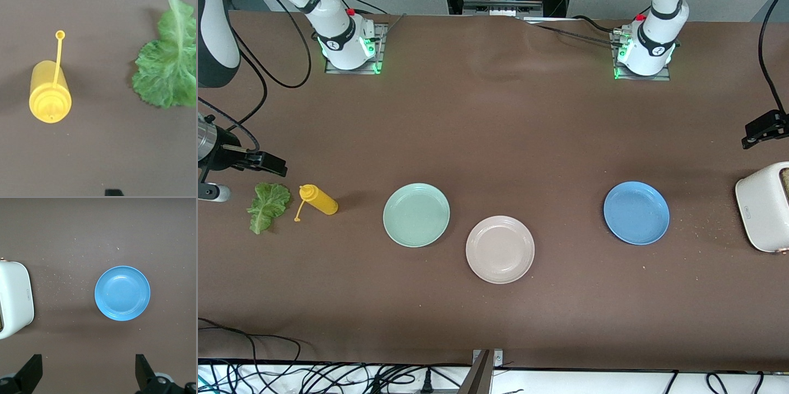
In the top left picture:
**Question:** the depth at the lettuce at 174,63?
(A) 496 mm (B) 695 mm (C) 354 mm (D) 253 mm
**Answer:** A

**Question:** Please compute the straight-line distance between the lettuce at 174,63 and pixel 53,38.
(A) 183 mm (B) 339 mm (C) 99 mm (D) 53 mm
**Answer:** A

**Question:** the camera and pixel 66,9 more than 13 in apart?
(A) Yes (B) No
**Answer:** A

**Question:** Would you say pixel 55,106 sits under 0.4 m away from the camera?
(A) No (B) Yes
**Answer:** B

